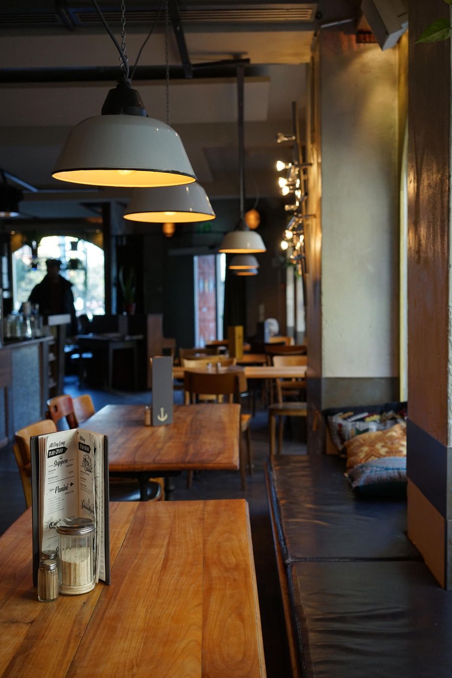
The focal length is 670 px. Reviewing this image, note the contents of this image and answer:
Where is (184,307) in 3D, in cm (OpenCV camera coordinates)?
(-90, -69, 1463)

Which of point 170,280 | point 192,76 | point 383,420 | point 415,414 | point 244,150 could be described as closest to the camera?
point 415,414

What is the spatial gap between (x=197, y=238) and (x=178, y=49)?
31.2 feet

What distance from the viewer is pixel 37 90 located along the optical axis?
6.06m

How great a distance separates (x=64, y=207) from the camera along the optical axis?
46.0ft

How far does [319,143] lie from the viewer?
477 cm

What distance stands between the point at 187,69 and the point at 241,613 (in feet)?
15.3

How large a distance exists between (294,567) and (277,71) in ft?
16.4

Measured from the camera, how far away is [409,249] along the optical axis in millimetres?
2886

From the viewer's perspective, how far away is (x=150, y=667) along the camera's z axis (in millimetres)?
1180

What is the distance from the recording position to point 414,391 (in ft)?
9.24

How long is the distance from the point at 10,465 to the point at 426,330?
15.2 feet

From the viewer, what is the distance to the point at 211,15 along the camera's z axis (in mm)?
4390

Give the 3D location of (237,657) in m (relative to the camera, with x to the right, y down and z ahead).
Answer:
(0.02, 0.58, 1.22)

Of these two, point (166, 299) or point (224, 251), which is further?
point (166, 299)

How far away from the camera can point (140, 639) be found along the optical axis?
128 cm

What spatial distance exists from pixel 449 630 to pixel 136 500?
1646mm

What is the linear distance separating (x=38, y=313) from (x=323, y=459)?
5.36 meters

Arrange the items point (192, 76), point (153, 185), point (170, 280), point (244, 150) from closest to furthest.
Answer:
point (153, 185) < point (192, 76) < point (244, 150) < point (170, 280)

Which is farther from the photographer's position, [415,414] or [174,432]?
[174,432]

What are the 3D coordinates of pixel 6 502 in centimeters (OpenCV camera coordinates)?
(-162, 121, 498)

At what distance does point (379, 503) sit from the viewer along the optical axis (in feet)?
11.0

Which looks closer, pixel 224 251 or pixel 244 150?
pixel 224 251
